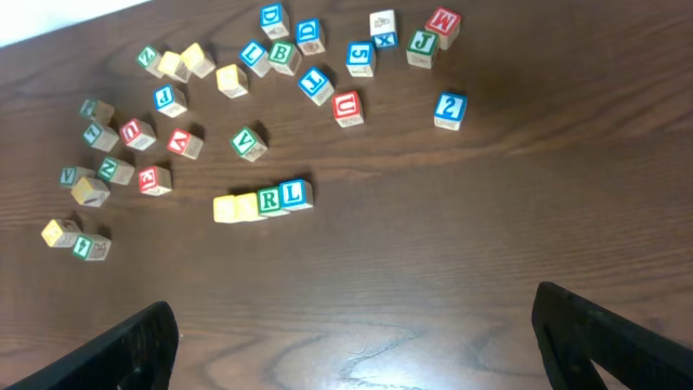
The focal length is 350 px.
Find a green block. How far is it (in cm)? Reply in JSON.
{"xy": [271, 209], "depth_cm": 42.0}
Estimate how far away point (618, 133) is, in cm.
36.5
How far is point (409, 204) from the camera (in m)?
0.410
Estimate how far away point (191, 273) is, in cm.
47.0
